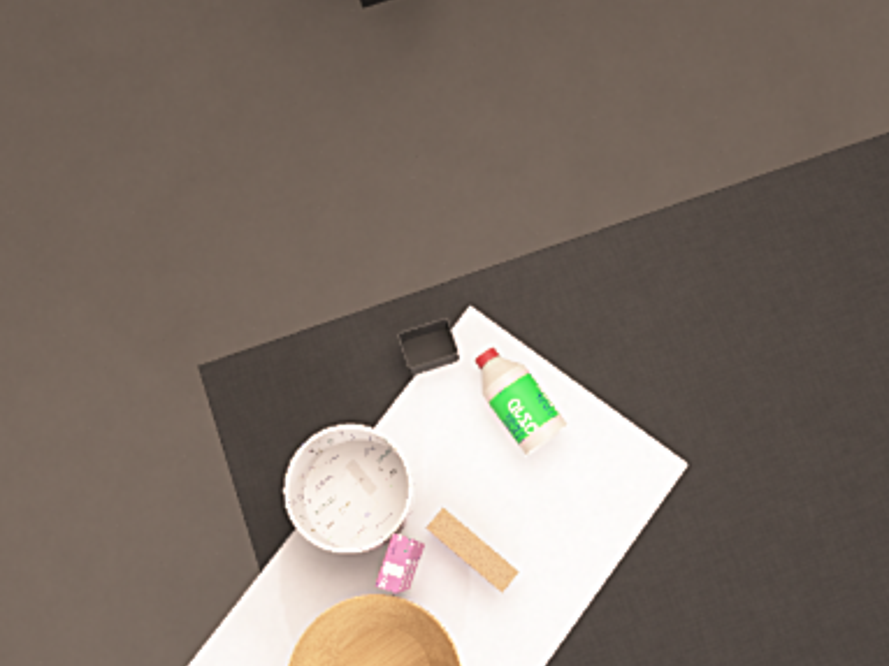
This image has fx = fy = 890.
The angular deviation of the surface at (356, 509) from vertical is 90 deg.
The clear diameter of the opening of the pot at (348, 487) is 5.4 inches.
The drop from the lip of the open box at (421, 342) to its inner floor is 1.6 inches.
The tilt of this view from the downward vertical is 15 deg.
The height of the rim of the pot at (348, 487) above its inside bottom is 3.3 inches.
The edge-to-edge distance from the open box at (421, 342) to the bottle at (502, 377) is 0.8 inches.
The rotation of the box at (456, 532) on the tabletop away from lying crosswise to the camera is 40 deg.
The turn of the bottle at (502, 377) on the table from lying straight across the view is 55 deg.
